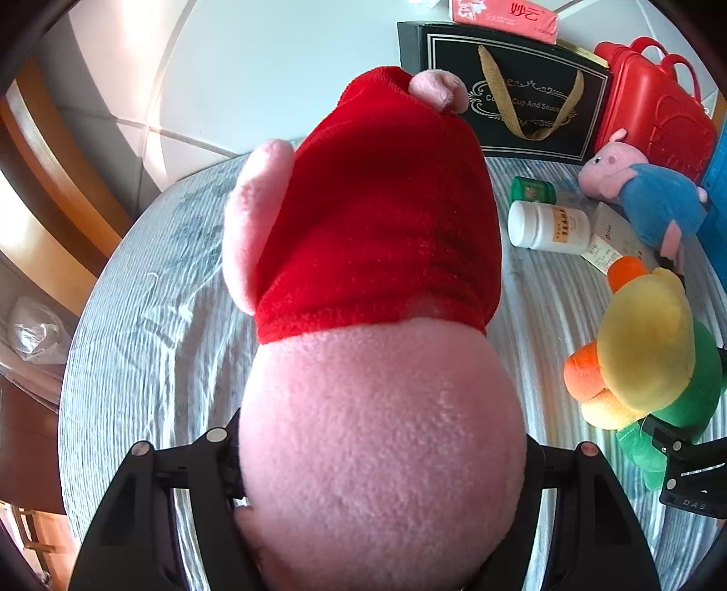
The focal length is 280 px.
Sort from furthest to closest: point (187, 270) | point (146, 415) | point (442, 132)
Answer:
point (187, 270)
point (146, 415)
point (442, 132)

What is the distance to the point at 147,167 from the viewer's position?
1.222 feet

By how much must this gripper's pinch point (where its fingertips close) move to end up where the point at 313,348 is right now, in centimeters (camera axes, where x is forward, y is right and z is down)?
(-6.8, -1.1, -2.6)

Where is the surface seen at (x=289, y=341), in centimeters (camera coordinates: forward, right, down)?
(6.7, -1.8, 0.8)

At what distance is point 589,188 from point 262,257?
39.3 cm

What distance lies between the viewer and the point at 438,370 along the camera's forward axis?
0.185 feet

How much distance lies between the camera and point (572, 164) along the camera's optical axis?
298 millimetres

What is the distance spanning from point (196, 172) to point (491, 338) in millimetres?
549

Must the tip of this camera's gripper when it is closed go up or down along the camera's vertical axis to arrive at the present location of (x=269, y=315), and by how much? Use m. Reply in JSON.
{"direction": "up", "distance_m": 0.033}

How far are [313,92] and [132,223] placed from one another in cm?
44.8

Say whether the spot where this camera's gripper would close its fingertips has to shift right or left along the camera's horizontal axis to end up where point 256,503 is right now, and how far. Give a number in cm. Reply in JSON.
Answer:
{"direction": "left", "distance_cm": 2.3}

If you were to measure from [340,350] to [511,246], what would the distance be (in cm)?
24.4

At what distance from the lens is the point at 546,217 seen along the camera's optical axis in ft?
0.66

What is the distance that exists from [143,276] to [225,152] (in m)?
0.26

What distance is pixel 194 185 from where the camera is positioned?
38.2 cm

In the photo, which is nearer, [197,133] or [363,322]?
[363,322]

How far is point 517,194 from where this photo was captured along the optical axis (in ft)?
0.78

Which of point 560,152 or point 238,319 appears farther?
point 560,152

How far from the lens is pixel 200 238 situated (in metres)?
0.31

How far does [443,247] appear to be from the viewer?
0.07m

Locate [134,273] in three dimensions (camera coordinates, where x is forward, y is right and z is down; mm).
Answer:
(303, -332, -50)

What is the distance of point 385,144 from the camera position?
0.269 ft

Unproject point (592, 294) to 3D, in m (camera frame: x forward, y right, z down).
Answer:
(0.204, 0.224, -0.013)

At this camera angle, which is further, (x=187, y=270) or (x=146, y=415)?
(x=187, y=270)

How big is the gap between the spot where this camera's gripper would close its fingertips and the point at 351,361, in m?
0.08

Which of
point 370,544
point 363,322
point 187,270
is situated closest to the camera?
point 370,544

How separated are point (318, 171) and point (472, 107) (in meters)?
0.29
